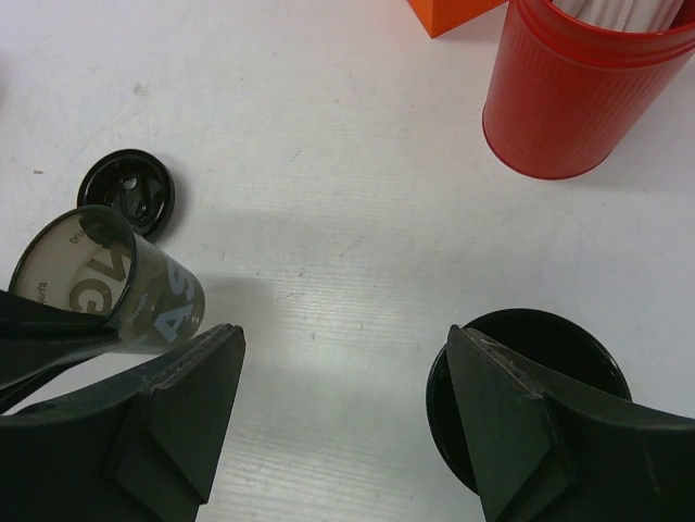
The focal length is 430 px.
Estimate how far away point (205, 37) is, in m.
0.427
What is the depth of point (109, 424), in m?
0.066
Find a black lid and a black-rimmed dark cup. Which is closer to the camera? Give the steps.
Black lid: at (128, 182), depth ≈ 38.7 cm
Black-rimmed dark cup: at (88, 265), depth ≈ 26.8 cm
Comparison: 26.8 < 38.7
Answer: black-rimmed dark cup
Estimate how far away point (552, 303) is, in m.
0.311
